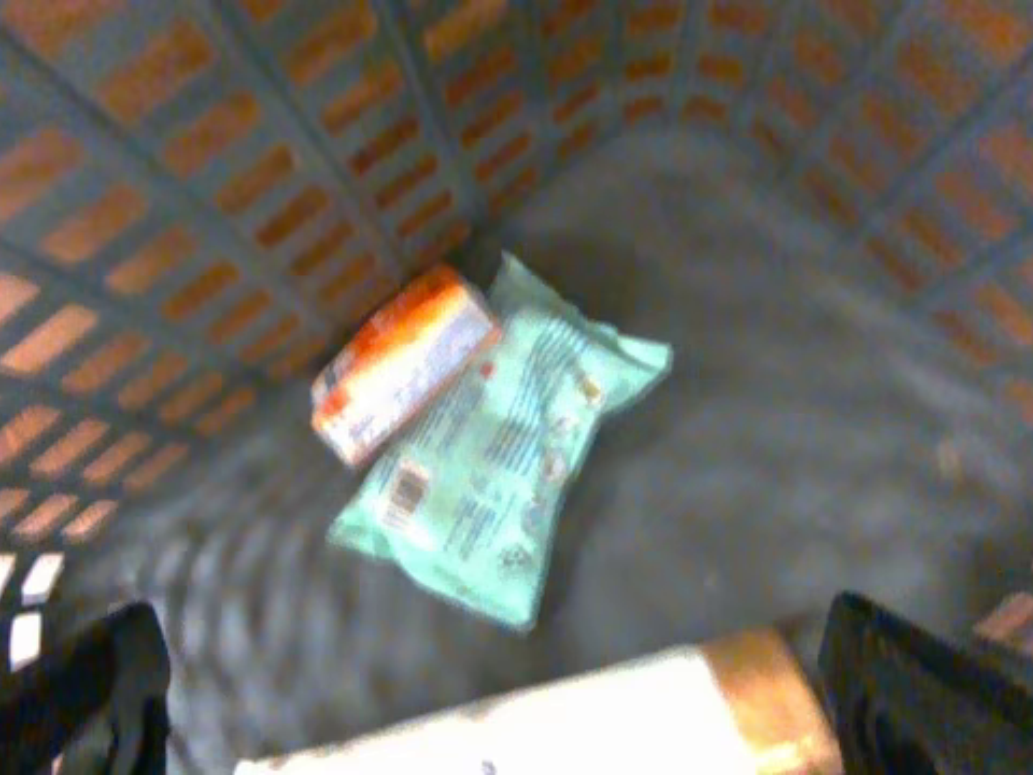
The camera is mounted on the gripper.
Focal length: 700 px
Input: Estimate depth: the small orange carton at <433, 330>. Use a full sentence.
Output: The small orange carton at <433, 330> sits 0.248 metres from the camera.
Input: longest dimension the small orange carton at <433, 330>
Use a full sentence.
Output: The actual length of the small orange carton at <433, 330> is close to 0.076 metres.
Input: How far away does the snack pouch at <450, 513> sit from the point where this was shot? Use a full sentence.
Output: Relative to the camera, the snack pouch at <450, 513> sits at a depth of 0.256 metres.
